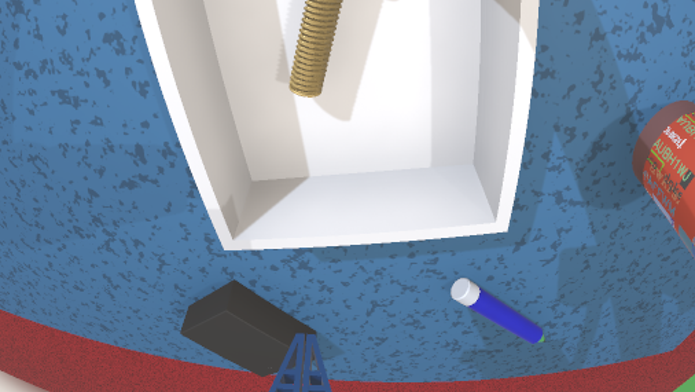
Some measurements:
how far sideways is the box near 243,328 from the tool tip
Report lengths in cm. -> Left: 6.4 cm
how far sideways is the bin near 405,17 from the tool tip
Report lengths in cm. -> Right: 3.9 cm
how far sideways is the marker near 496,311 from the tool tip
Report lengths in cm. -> Right: 13.3 cm
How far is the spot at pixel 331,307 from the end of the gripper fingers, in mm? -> About 199 mm
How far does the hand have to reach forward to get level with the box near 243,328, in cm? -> About 9.3 cm
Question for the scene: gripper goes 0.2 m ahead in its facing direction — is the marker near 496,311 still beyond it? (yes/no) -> No
